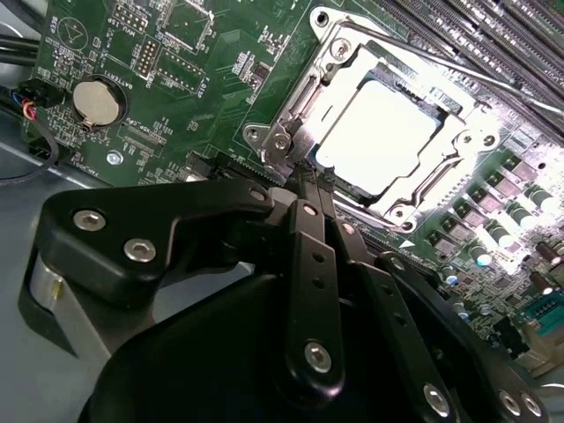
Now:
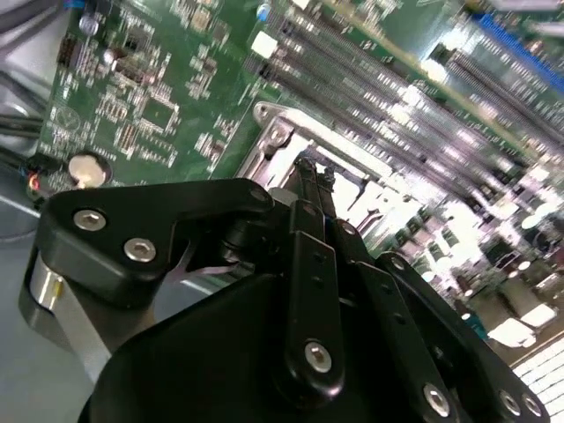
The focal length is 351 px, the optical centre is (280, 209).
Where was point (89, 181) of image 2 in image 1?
[98, 117]
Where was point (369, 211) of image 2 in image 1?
[444, 156]
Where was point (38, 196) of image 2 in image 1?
[35, 138]
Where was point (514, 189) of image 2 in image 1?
out of view
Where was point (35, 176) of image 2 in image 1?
[31, 103]
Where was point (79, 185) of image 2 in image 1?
[86, 125]
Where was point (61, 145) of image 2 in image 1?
[63, 70]
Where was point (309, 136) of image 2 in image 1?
[379, 52]
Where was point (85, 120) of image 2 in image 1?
[95, 35]
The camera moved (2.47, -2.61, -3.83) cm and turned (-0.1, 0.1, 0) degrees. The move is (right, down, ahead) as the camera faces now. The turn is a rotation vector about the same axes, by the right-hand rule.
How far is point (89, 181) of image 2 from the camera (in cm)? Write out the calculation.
Same point in image 1: (98, 117)
Lens distortion: small
Without the rotation = (98, 117) rotated by (0.1, -0.1, 0) degrees = (97, 116)
Parallax in y = 116 - 181 = -65 px
Pixels from centre = 116 - 209 = -93 px
Depth = (focal length * move down - pixels from centre * move ahead) / parallax = (351 * (-2.61) - (-93) * (-3.83)) / (-65) = (-916.11 - 356.19) / (-65) = -1272.3 / (-65) = 19.6 cm
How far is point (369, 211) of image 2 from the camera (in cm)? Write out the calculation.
Same point in image 1: (444, 156)
Lens distortion: small
Without the rotation = (444, 156) rotated by (0.1, -0.1, 0) degrees = (443, 155)
Parallax in x = 443 - 369 = 74 px
Pixels from centre = 443 - 280 = 163 px
Depth = (focal length * move right - pixels from centre * move ahead) / parallax = (351 * 2.47 - 163 * (-3.83)) / 74 = (866.97 - (-624.29)) / 74 = 1491.26 / 74 = 20.2 cm
